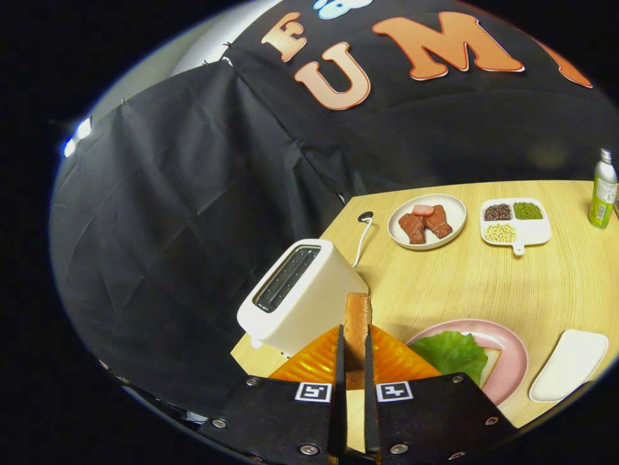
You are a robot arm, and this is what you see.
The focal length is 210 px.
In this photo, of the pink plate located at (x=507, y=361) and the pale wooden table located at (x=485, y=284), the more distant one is the pale wooden table.
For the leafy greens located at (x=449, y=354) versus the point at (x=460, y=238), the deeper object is the point at (x=460, y=238).
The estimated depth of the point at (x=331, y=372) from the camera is 7.7 centimeters.
